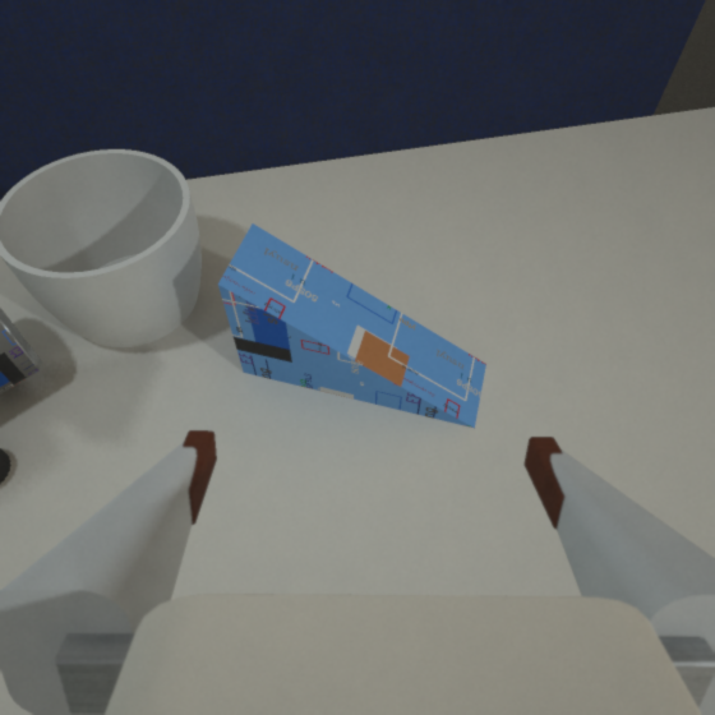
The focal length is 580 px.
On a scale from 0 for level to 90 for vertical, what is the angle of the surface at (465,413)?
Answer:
around 29 degrees
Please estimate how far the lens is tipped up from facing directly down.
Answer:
around 35 degrees
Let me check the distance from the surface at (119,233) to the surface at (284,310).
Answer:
around 7.6 in
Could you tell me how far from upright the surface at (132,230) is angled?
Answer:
around 15 degrees
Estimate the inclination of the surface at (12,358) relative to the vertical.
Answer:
around 9 degrees
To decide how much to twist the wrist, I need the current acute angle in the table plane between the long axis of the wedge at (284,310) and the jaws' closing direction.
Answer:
around 16 degrees
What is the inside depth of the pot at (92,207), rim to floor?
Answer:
around 3.4 in
